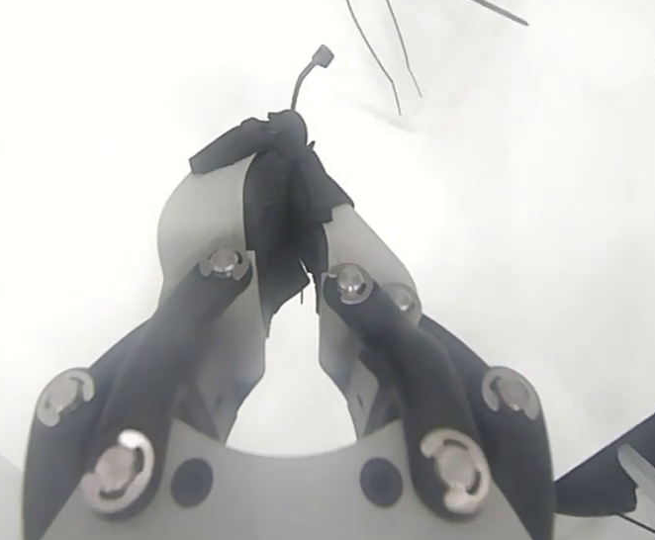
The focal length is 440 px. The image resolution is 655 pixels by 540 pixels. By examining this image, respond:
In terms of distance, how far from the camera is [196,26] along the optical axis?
8.38 inches

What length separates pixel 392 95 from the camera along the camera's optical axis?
0.792ft

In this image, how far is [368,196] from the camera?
0.268m

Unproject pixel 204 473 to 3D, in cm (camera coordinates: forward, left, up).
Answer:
(6.8, 1.7, -2.6)

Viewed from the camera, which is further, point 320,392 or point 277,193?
point 320,392

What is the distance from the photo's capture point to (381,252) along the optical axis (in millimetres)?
105

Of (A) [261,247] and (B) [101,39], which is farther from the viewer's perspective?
(B) [101,39]

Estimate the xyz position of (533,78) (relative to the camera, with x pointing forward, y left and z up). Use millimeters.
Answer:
(246, -120, 113)

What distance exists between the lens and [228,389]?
0.307ft

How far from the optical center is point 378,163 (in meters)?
0.259

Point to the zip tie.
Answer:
(319, 53)

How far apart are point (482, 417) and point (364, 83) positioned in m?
0.203

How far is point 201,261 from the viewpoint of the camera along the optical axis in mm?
92

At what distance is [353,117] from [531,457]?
0.205m

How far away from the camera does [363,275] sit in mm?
96

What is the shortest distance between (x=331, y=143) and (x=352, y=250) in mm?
163

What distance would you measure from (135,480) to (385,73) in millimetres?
228

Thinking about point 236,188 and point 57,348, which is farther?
point 57,348
